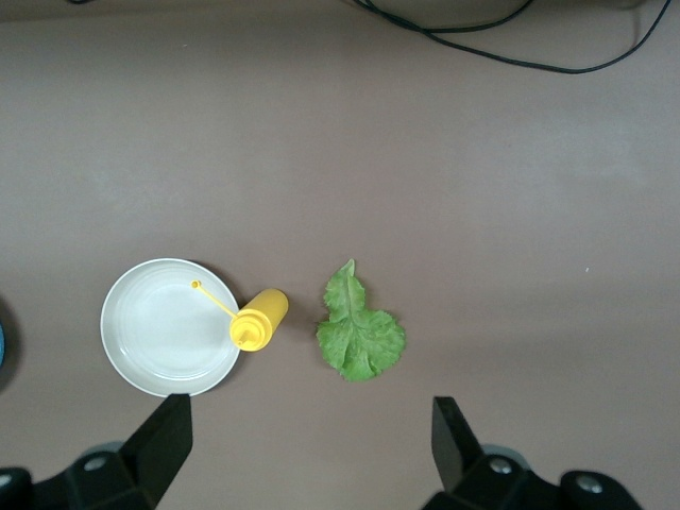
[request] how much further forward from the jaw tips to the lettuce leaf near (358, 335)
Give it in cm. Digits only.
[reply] 40.3
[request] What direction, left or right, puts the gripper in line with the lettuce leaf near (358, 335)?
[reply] right
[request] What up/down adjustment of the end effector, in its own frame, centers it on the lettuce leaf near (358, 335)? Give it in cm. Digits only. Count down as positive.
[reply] 9.7
